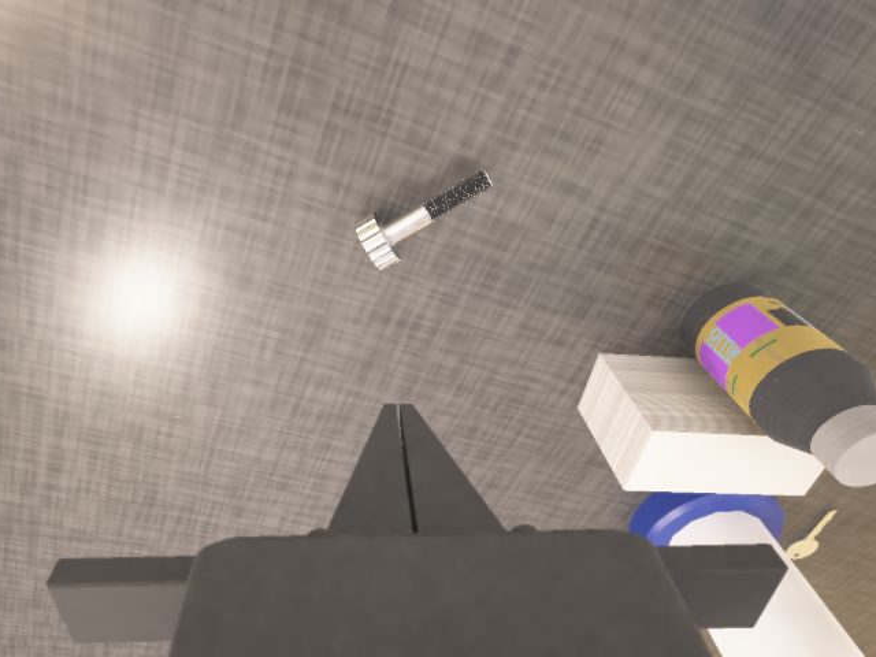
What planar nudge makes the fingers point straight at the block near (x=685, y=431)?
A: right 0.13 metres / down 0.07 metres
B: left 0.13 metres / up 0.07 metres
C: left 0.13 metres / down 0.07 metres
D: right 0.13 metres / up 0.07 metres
A: right 0.13 metres / down 0.07 metres

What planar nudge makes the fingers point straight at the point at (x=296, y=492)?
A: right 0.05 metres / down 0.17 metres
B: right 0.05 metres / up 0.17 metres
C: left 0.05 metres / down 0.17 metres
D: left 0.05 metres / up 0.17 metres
C: left 0.05 metres / down 0.17 metres

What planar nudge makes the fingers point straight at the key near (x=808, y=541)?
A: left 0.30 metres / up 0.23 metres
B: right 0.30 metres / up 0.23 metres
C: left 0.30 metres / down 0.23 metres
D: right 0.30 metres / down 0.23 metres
D: right 0.30 metres / down 0.23 metres

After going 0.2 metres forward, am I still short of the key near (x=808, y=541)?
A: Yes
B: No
B: No

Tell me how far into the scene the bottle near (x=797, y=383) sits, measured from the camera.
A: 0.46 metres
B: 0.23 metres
B: 0.23 metres

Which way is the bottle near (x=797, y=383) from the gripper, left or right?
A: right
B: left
A: right

